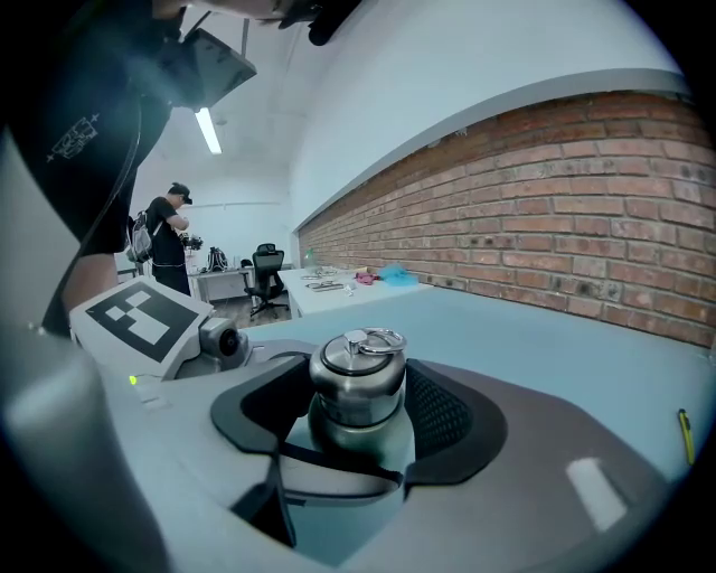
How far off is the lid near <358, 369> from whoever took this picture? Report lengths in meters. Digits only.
0.076

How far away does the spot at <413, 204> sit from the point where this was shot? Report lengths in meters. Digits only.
0.766

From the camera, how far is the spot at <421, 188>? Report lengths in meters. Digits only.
0.706

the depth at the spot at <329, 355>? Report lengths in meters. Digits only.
0.083

